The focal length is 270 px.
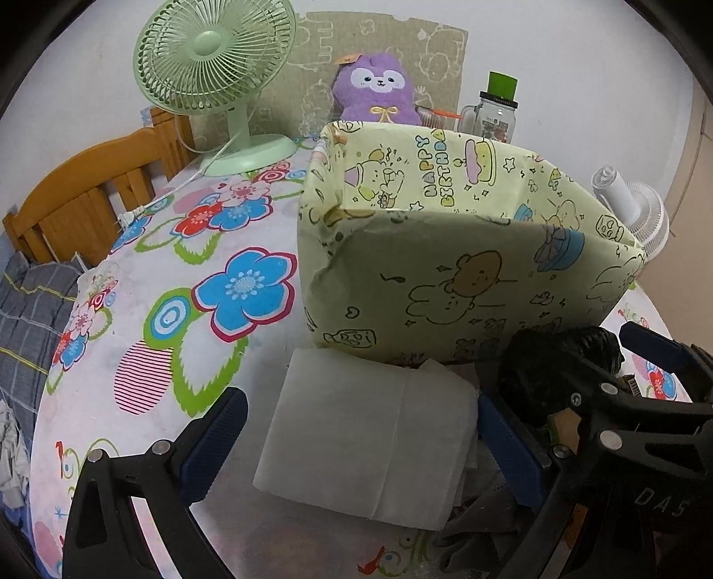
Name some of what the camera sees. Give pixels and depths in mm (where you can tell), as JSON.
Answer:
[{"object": "pale yellow cartoon-print box", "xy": [449, 285], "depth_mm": 98}, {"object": "folded white cloth", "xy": [374, 441], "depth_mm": 108}, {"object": "wooden chair", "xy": [84, 196]}, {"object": "purple plush", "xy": [379, 89], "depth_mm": 329}, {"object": "green fan", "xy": [213, 76]}]

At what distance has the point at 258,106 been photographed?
0.401 m

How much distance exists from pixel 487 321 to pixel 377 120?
0.381 metres

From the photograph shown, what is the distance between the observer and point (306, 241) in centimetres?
8.3

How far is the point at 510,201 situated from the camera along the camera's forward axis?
21.9cm

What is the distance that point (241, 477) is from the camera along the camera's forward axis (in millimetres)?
111

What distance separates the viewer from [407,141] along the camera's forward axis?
18.3 centimetres

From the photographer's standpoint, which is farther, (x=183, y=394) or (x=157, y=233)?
(x=157, y=233)

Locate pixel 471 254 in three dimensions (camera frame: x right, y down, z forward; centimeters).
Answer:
(3.8, -1.9, 8.6)

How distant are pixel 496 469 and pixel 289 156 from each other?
466 mm

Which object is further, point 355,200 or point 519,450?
point 355,200

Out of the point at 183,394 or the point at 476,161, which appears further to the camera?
the point at 476,161

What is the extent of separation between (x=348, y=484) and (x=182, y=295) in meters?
0.183

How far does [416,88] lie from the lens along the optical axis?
40.4 cm

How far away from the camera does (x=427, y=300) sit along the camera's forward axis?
104 mm

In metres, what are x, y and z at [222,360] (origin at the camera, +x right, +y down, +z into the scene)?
(-0.086, 0.031, 0.154)

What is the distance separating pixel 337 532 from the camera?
98 mm

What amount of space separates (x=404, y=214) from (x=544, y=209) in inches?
7.42
